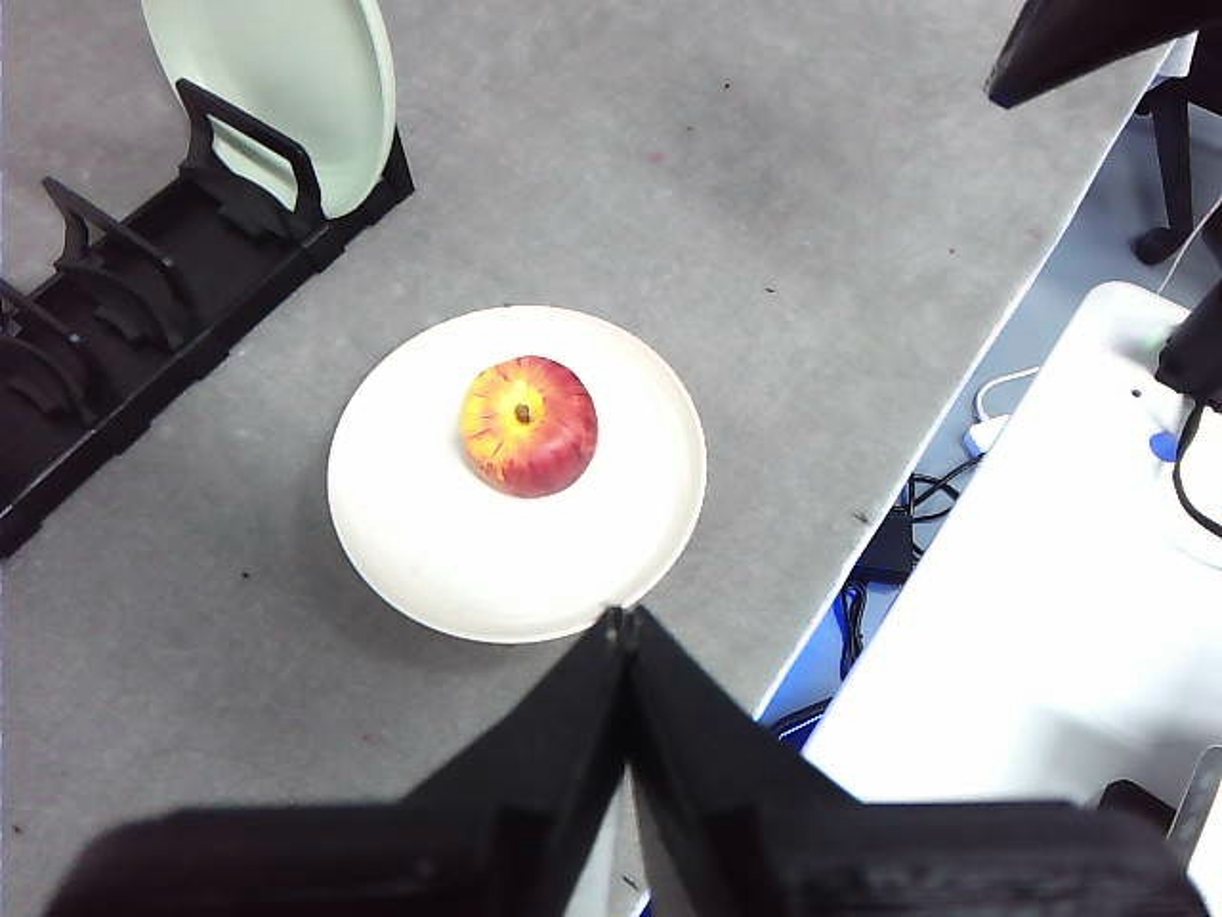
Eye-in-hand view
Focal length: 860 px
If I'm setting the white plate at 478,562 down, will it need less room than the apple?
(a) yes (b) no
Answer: (b)
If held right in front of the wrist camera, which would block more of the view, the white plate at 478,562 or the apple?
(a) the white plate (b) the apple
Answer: (a)
